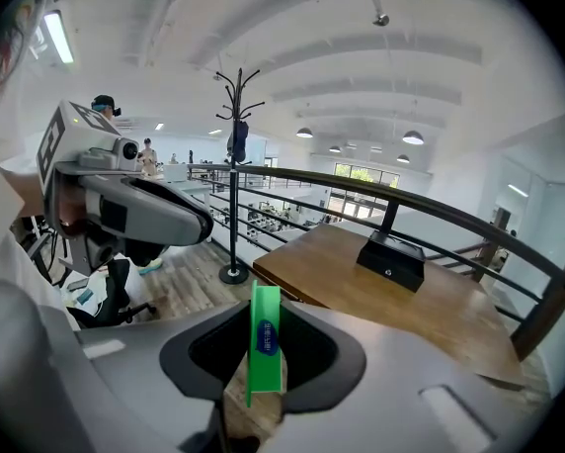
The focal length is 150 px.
The black coat stand @ 233,179 sits 105.9 cm from the camera.
The range from the camera to the spot at pixel 162,312 is 83.6 cm.
The real-world distance between the black coat stand @ 233,179 and the spot at pixel 199,261 is approximately 103.6 cm.
Straight-line distance, the spot at pixel 260,99 to the spot at pixel 331,264: 568.5 cm.
The depth of the spot at pixel 260,99 is 407.0 cm.
Looking through the camera, the spot at pixel 265,370 is about 7.3 cm away.
